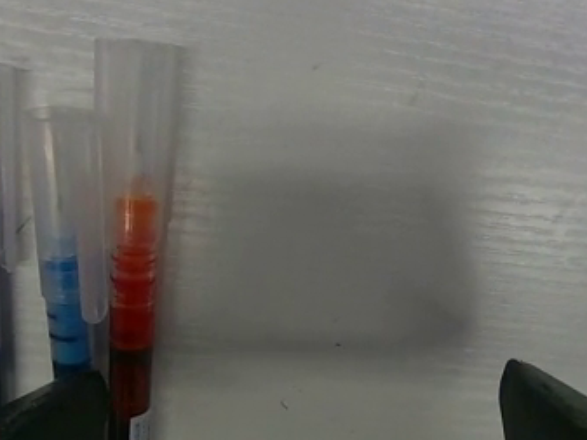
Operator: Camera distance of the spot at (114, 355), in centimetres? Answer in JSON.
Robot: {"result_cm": 15.5}
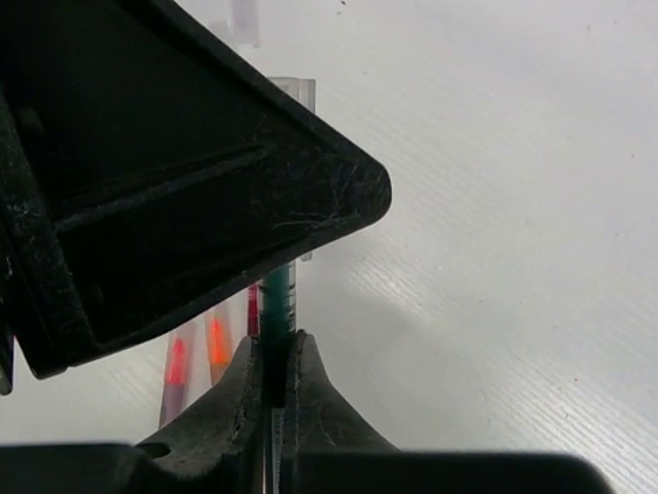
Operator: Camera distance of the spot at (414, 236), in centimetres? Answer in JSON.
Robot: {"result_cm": 30.7}
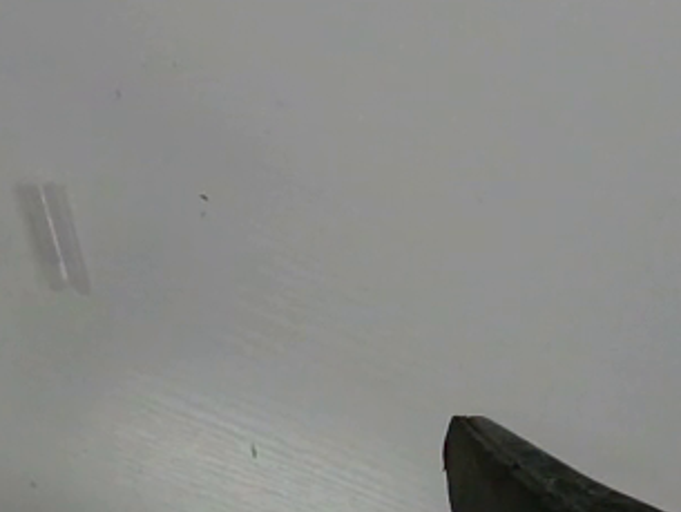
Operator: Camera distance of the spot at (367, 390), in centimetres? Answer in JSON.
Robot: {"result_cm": 38.7}
